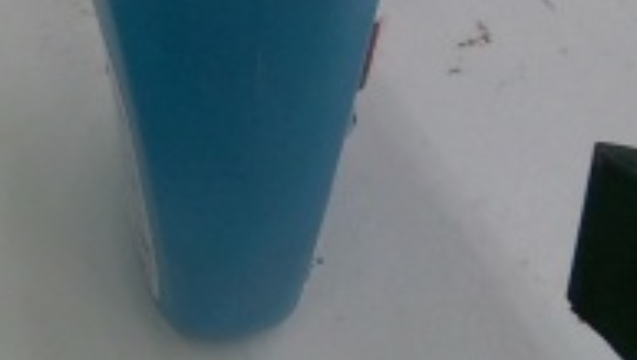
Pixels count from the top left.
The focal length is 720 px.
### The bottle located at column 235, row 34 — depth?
9.5 cm

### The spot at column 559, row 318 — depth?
22.8 cm

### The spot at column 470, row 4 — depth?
28.5 cm

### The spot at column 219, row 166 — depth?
12.3 cm

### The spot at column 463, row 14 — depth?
28.2 cm

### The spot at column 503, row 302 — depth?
22.7 cm

